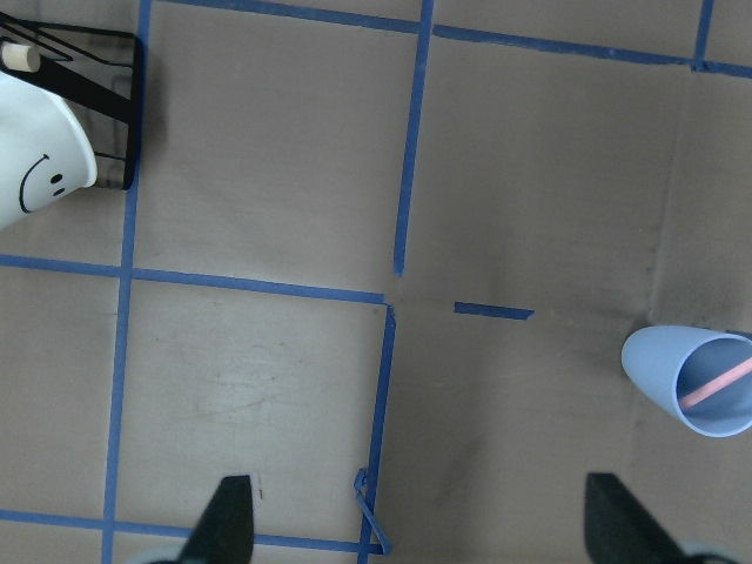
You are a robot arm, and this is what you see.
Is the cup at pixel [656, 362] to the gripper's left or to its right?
right
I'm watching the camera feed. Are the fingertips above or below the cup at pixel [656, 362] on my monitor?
below
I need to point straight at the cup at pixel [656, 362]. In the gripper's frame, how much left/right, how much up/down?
209 mm right and 34 mm down
